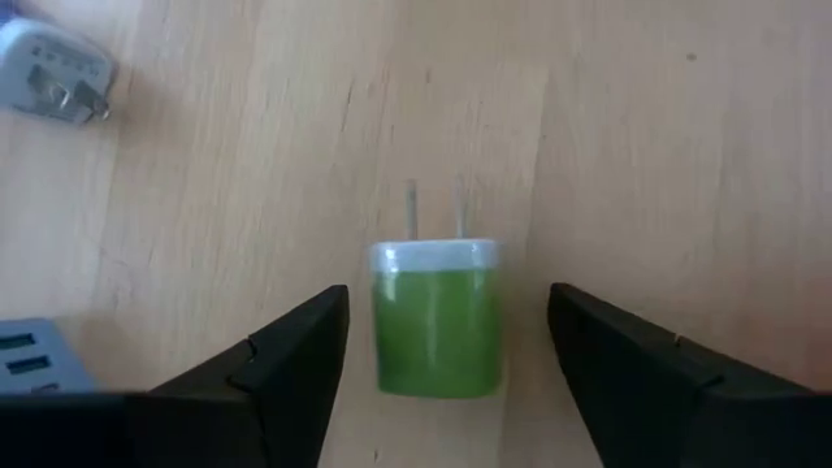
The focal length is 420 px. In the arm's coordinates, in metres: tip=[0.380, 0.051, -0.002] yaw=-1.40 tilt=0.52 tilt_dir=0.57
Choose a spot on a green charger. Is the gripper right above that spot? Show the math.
Green charger: pixel (438, 316)
Spot straight below the gripper: (455, 303)
Gap right in the picture ≈ -0.002 m
Gap up in the picture ≈ -0.002 m
Picture right, in the arm's axes = (cos(yaw), sin(yaw)) = (cos(-1.40), sin(-1.40)) = (0.170, -0.985)
Picture up, in the arm's axes = (-sin(yaw), cos(yaw)) = (0.985, 0.170)
Move = gap right × picture right + gap up × picture up = -0.002 × (0.170, -0.985) + (-0.002) × (0.985, 0.170) = (-0.002, 0.002) m
New position = tip + move = (0.380, 0.051) + (-0.002, 0.002) = (0.378, 0.053) m
Distance to move = √((-0.002)² + 0.002²) = 0.003 m
Lined up (within 0.02 m)? 0.003 < 0.02, so yes
